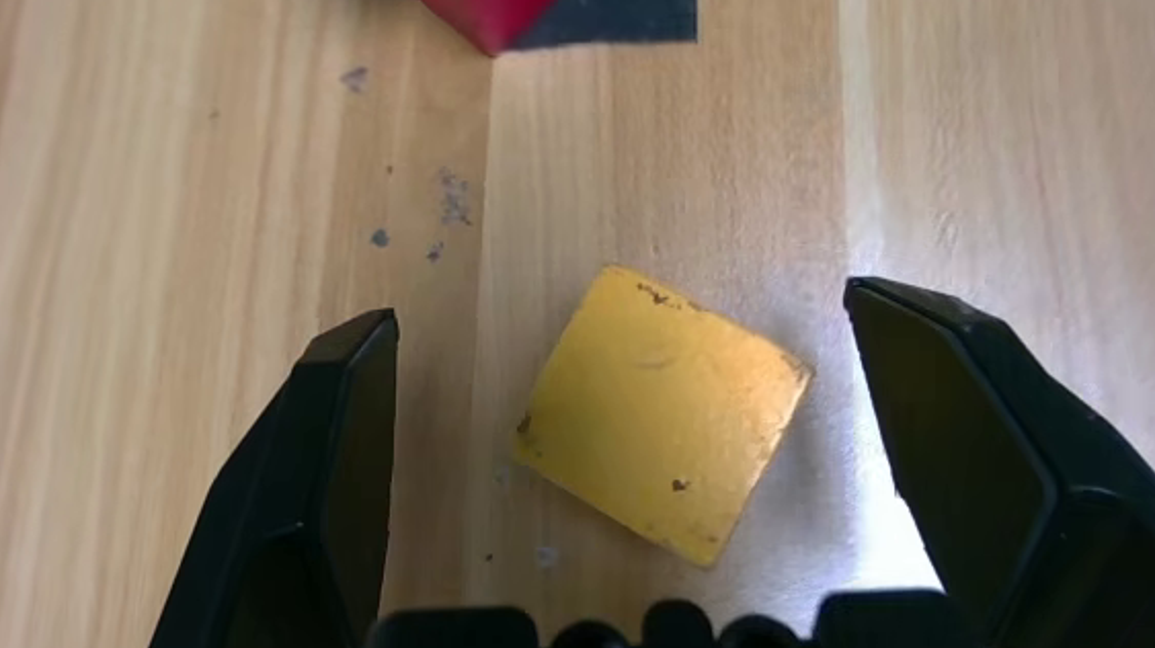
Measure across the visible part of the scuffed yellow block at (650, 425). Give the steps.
Real size: about 3.7 cm
Edges: (605, 511), (710, 312)
Apparent size = sqrt((710 - 605)^2 + (511 - 312)^2) = 225 px
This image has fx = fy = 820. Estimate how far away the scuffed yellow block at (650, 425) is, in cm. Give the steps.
Depth = focal length * real size / apparent size = 820 * 3.7 / 225 = 13.5 cm
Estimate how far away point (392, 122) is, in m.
0.193
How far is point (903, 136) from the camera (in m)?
0.171
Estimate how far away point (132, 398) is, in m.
0.190
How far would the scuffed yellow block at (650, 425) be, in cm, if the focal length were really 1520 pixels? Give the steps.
Depth = focal length * real size / apparent size = 1520 * 3.7 / 225 = 25.0 cm
